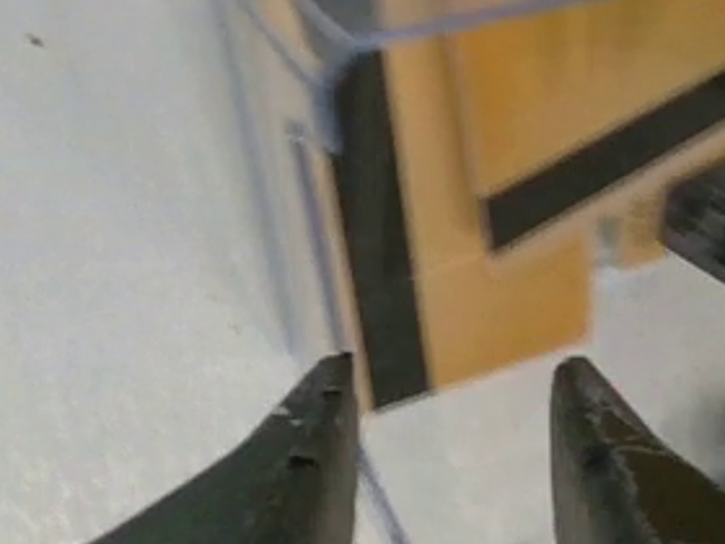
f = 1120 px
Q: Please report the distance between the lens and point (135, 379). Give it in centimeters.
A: It's 21.7 cm away.
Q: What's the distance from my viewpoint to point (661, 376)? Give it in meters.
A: 0.266 m, roughly.
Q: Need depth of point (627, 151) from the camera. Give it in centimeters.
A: Close to 21.4 cm.
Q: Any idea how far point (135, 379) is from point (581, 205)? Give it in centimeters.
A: Estimated: 9.2 cm.
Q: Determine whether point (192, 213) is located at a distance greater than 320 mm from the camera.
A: No
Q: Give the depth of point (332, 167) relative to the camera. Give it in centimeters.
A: Point (332, 167) sits about 18.8 cm away.
